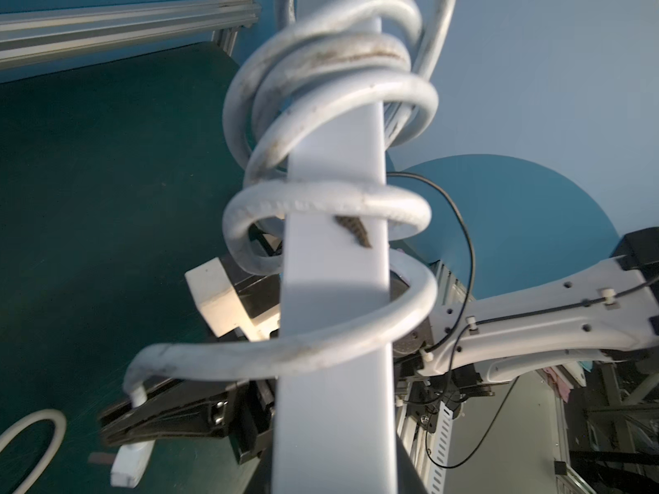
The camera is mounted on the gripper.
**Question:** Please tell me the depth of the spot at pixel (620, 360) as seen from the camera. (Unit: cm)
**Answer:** ~22.3cm

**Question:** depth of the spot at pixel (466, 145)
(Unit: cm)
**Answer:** ~56.6cm

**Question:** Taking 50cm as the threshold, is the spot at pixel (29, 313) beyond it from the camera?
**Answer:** nope

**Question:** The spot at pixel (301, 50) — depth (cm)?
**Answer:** ~6.5cm

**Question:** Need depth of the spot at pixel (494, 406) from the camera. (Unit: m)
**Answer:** ~0.631m

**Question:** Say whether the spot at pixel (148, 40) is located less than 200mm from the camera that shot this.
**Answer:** nope

